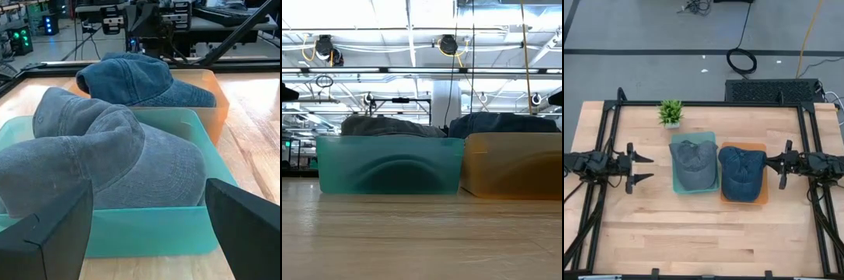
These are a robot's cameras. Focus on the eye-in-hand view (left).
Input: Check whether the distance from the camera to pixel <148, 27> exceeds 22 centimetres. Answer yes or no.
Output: yes
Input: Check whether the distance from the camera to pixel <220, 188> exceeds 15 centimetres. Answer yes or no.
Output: no
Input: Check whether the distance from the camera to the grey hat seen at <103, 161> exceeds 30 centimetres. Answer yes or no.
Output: no
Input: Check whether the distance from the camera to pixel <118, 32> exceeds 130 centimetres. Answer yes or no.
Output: no
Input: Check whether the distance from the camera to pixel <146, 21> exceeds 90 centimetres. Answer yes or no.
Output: no
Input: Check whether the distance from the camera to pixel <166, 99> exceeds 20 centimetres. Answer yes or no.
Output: yes
